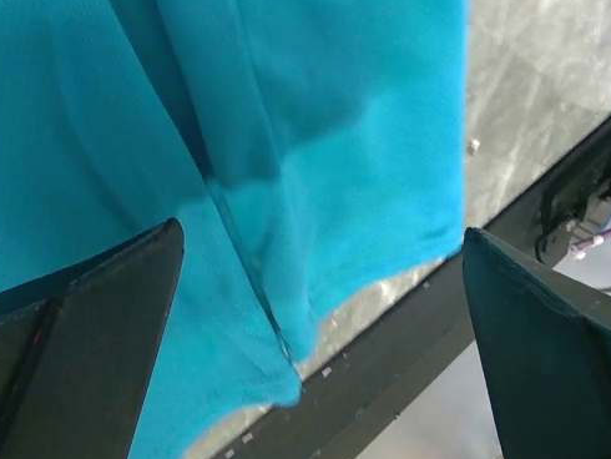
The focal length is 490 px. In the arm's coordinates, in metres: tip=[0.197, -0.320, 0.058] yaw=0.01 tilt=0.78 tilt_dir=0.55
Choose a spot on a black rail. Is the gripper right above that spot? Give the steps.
Black rail: at (417, 373)
Where the gripper would land: (270, 198)
Offset right in the picture ≈ 0.118 m
Offset up in the picture ≈ -0.200 m
Picture right, in the arm's axes = (cos(yaw), sin(yaw)) = (cos(0.01), sin(0.01)) = (1.000, 0.010)
Picture up, in the arm's axes = (-sin(yaw), cos(yaw)) = (-0.010, 1.000)
Move = offset right × picture right + offset up × picture up = 0.118 × (1.000, 0.010) + (-0.200) × (-0.010, 1.000) = (0.120, -0.199) m
Target = tip + move = (0.197, -0.320) + (0.120, -0.199) = (0.317, -0.519) m
Distance to move = √(0.120² + (-0.199)²) = 0.232 m
Lined up (within 0.02 m)? 0.232 ≥ 0.02, so no
